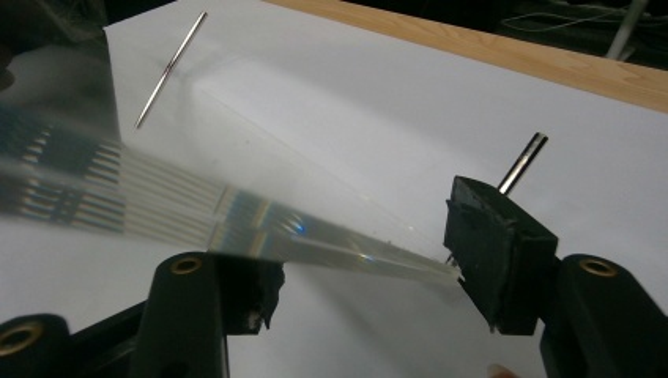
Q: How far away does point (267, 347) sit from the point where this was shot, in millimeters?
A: Close to 146 mm.
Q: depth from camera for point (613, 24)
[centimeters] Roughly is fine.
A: Roughly 153 cm from the viewpoint.
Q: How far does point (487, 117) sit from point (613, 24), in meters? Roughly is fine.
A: Around 1.87 m.
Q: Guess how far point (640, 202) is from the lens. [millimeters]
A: It's about 173 mm away.
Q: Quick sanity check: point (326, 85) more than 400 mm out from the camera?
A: No
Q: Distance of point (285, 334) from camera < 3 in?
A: No
